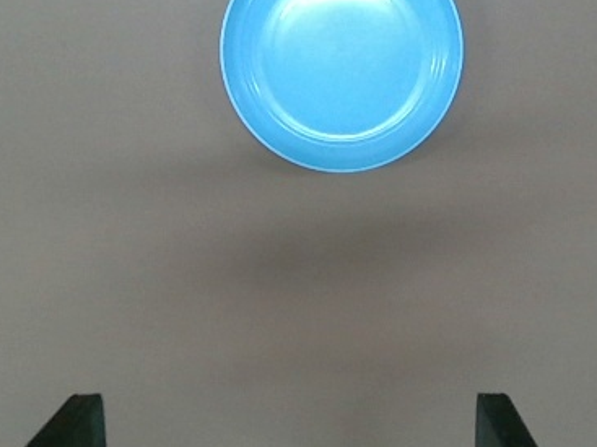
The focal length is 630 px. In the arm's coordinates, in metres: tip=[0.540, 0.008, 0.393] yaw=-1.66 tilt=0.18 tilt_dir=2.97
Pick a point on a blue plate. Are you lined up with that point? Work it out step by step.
Blue plate: at (344, 49)
Where the gripper would land: (325, 119)
Gap right in the image ≈ 0.016 m
Gap up in the image ≈ 0.059 m
Image right, in the arm's axes = (cos(yaw), sin(yaw)) = (cos(-1.66), sin(-1.66)) = (-0.089, -0.996)
Image up, in the arm's axes = (-sin(yaw), cos(yaw)) = (0.996, -0.089)
Move = gap right · image right + gap up · image up = 0.016 · (-0.089, -0.996) + 0.059 · (0.996, -0.089) = (0.057, -0.021) m
Target = tip + move = (0.540, 0.008) + (0.057, -0.021) = (0.597, -0.013) m
Length of the move = √(0.057² + (-0.021)²) = 0.061 m
Lined up (within 0.02 m)? 0.061 ≥ 0.02, so no
